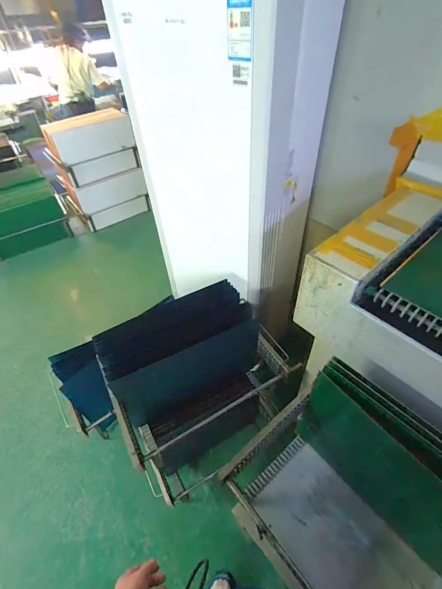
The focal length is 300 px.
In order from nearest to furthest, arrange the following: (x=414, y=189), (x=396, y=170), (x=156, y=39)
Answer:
1. (x=156, y=39)
2. (x=414, y=189)
3. (x=396, y=170)

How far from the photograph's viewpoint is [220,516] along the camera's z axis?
1299mm

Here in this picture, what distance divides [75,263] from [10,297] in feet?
1.620

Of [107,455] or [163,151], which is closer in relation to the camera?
[163,151]

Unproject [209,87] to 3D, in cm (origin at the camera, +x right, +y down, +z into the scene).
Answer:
(-3.3, -58.5, 83.7)

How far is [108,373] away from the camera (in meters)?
1.117

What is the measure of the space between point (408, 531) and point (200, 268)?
113.2 cm

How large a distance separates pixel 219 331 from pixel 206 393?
10.12 inches

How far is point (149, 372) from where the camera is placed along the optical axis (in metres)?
1.197

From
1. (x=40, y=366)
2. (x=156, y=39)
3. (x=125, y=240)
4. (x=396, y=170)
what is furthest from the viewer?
(x=125, y=240)

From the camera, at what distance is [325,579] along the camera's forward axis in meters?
0.757

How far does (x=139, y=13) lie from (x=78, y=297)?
162.4 cm

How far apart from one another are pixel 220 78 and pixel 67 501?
1756 mm

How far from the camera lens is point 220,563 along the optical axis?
4.002 feet

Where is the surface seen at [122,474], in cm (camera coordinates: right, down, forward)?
(-45.6, 83.3, 136.8)

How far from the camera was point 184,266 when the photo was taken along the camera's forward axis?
4.734 feet

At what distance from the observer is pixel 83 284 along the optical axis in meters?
2.079

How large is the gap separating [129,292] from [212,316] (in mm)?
872

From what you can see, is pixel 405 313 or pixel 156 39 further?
pixel 156 39

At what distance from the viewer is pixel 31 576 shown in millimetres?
1175

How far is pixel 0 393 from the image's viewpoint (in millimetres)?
1672

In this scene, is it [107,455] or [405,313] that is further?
[107,455]

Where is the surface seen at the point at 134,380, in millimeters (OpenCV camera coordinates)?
(-348, 344, 1187)
